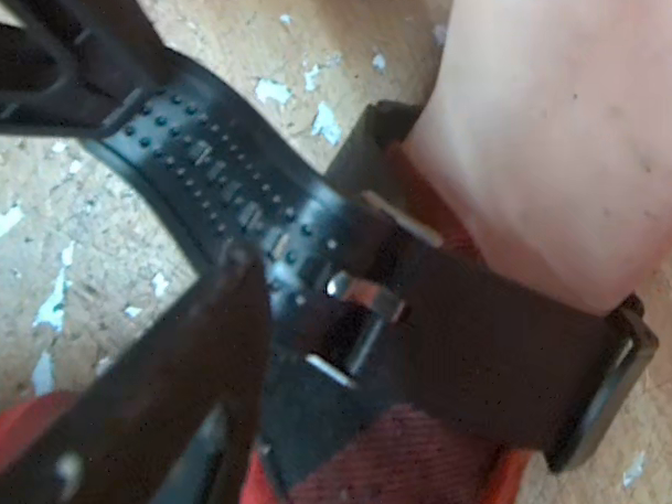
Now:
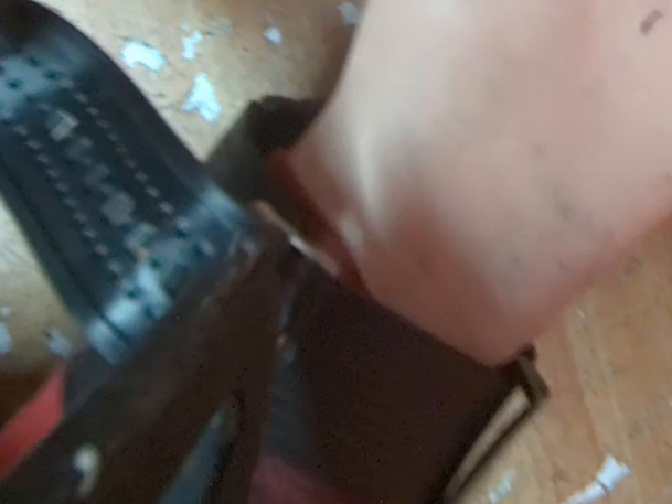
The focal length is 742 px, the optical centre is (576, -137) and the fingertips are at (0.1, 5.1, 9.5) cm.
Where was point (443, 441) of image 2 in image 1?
[565, 385]
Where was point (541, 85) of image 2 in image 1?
[611, 54]
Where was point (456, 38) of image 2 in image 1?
[528, 20]
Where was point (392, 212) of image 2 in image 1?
[488, 182]
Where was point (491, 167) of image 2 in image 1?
[574, 131]
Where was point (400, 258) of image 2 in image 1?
[500, 222]
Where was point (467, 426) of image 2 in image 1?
[586, 369]
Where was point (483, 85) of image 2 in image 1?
[558, 59]
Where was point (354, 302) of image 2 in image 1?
[459, 269]
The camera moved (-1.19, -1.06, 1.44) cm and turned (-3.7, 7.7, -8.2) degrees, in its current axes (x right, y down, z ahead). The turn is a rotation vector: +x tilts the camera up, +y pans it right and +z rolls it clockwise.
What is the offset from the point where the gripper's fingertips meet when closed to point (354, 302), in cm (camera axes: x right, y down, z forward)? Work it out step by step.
Same point in image 1: (459, 269)
Lens distortion: small
Without the rotation = (459, 269) rotated by (3.7, -7.7, 8.2) degrees = (305, 194)
Shift in y = 194 - 302 = -108 px
Pixels from centre = 194 - (-137) = 331 px
Depth = (focal length * move down - pixels from centre * move ahead) / shift = (742 * (-1.06) - 331 * 1.44) / (-108) = (-786.52 - 476.64) / (-108) = -1263.16 / (-108) = 11.7 cm
Right of the camera ~ -3.5 cm
Down from the camera ~ 6.5 cm
From the fingertips = (right, down, depth) - fingertips = (-3.5, 6.5, 11.7) - (0.1, 5.1, 9.5) = (-3.6, 1.4, 2.2) cm
If I closed now, would that point be between the fingertips? no
